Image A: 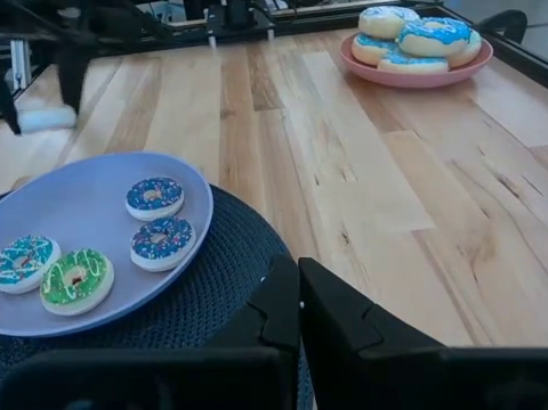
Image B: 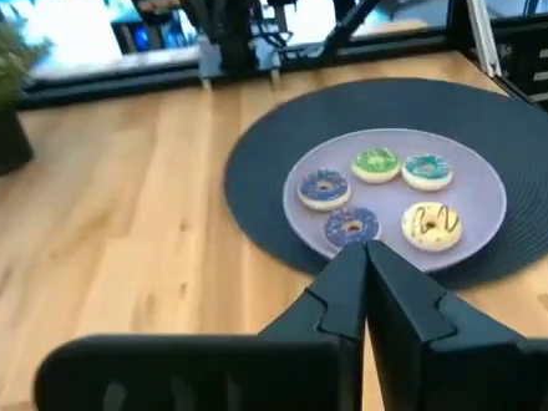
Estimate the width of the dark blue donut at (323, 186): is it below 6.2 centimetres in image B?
Yes
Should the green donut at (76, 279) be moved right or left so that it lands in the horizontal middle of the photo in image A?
right
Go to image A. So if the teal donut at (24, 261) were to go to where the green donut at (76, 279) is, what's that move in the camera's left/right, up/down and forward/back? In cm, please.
right 4.6, down 1.0, back 1.6
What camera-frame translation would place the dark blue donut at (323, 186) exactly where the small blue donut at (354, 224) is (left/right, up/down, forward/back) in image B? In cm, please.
right 2.7, down 3.4, back 4.1
